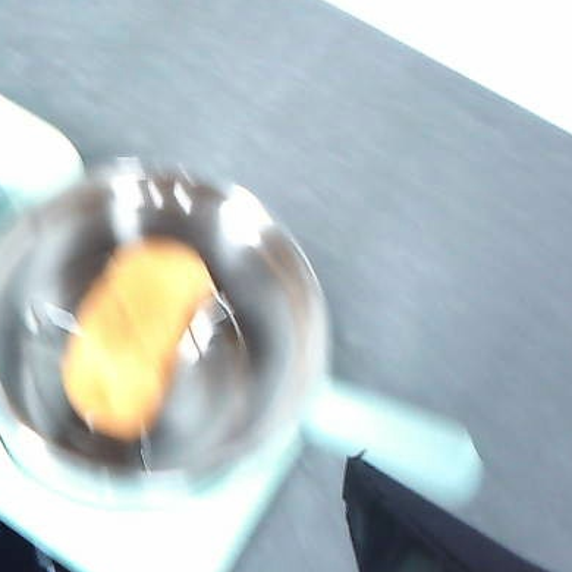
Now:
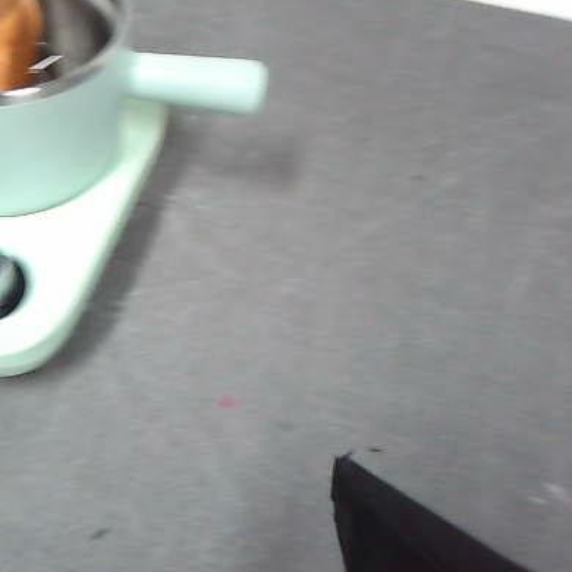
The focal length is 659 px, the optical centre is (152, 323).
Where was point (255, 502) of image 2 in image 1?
out of view
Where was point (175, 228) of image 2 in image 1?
[299, 511]
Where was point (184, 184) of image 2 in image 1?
hidden
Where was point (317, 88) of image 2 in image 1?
[520, 327]
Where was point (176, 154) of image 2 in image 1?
hidden
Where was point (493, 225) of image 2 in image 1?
out of view
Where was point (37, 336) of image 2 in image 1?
out of view
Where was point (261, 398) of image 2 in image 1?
out of view
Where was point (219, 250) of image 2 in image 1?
[344, 560]
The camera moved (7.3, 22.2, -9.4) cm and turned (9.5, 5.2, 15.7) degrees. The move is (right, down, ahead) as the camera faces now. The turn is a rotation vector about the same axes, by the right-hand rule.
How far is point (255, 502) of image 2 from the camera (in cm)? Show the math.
Match in image 1: out of view, so can't triangulate
Depth by eye ~ 36.3 cm
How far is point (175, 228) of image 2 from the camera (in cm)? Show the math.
Match in image 1: (299, 511)
Lens distortion: small
With the camera's turn undone = (299, 511) rotated by (-9.5, -5.2, -15.7) degrees = (307, 588)
Parallax in y = 588 - 228 = 360 px
Pixels from centre = 588 - 323 = 265 px
Depth = (focal length * move down - pixels from centre * move ahead) / parallax = (659 * 22.2 - 265 * (-9.4)) / 360 = (14629.8 - (-2491)) / 360 = 17120.8 / 360 = 47.6 cm
